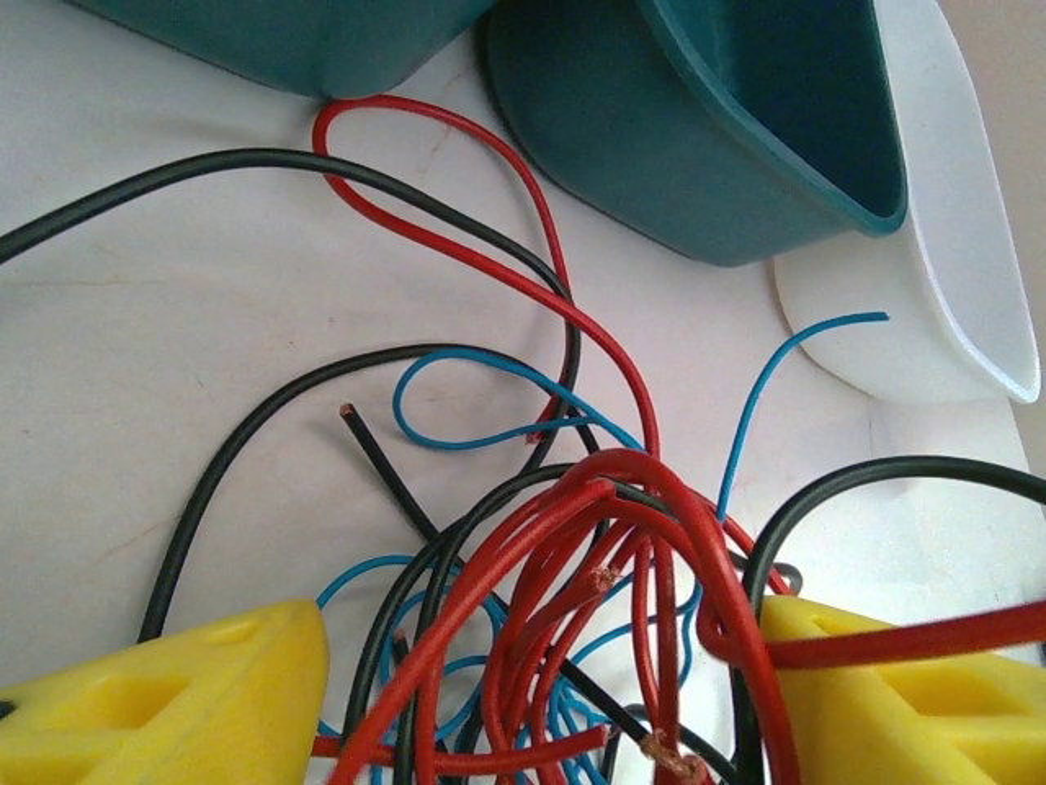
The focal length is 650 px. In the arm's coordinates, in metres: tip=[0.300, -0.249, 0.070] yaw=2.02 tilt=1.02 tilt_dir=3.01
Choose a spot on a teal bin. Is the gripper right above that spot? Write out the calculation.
Teal bin: pixel (721, 123)
Going straight down, the gripper lands at: (360, 629)
Gap right in the picture ≈ 0.051 m
Gap up in the picture ≈ 0.115 m
Picture right, in the arm's axes = (cos(yaw), sin(yaw)) = (cos(2.02), sin(2.02)) = (-0.434, 0.901)
Picture up, in the arm's axes = (-sin(yaw), cos(yaw)) = (-0.901, -0.434)
Move = gap right × picture right + gap up × picture up = 0.051 × (-0.434, 0.901) + 0.115 × (-0.901, -0.434) = (-0.126, -0.004) m
Target = tip + move = (0.300, -0.249) + (-0.126, -0.004) = (0.174, -0.253) m
Length of the move = √((-0.126)² + (-0.004)²) = 0.126 m
Lined up (within 0.02 m)? 0.126 ≥ 0.02, so no
